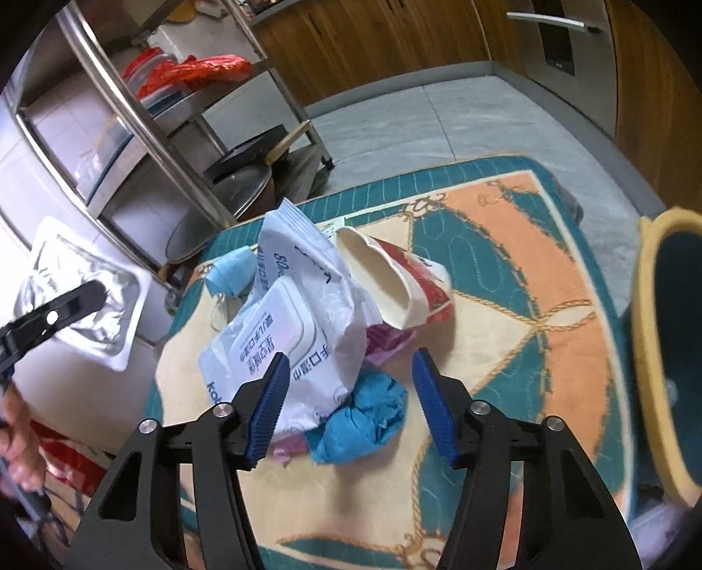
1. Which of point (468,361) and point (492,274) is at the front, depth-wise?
point (468,361)
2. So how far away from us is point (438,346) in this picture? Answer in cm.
18.0 centimeters
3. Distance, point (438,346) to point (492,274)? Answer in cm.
7.1 centimeters
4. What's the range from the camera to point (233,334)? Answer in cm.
21.7 centimeters
